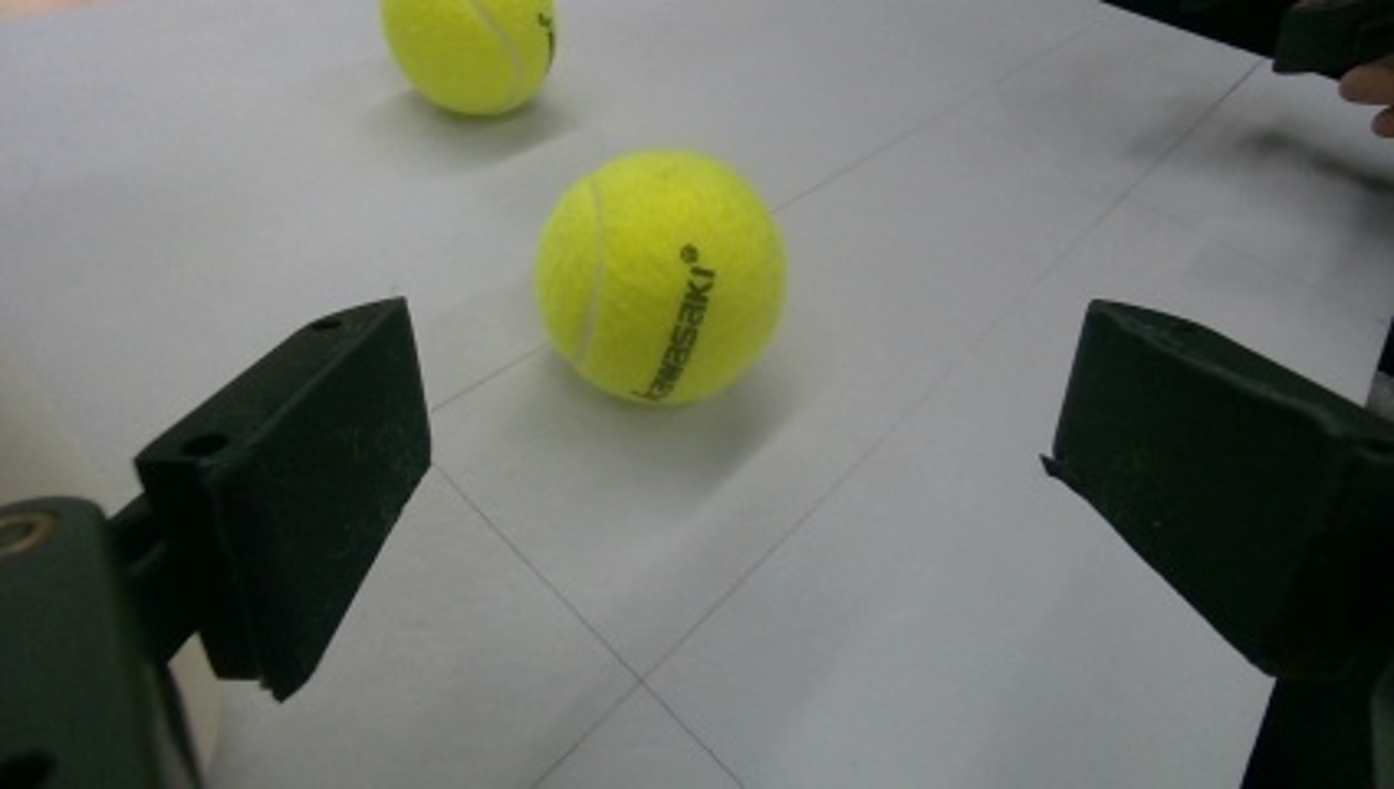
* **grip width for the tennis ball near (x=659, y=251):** 6.1 cm
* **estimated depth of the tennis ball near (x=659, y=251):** 16.1 cm
